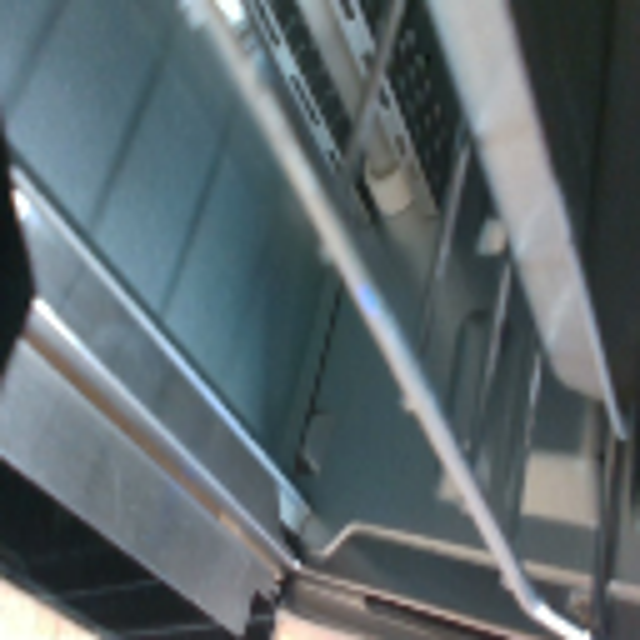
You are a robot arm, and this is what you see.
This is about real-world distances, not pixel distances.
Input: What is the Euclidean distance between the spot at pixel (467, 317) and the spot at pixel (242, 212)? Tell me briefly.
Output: Approximately 6.7 cm.
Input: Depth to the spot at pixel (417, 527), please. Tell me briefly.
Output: Looks like 15.8 cm.
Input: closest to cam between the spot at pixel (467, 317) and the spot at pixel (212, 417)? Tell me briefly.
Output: The spot at pixel (212, 417), by the look of it.
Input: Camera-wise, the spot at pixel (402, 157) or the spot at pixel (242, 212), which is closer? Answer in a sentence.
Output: The spot at pixel (242, 212) is the nearer one.
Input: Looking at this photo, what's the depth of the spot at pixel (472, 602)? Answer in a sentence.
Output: The spot at pixel (472, 602) sits about 14.8 cm away.
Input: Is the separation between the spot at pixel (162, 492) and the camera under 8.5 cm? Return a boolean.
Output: false
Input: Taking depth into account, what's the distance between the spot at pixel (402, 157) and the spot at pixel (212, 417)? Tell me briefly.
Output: Just about 8.9 cm.
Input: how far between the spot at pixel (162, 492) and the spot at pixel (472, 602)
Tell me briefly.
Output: Approximately 7.5 cm.
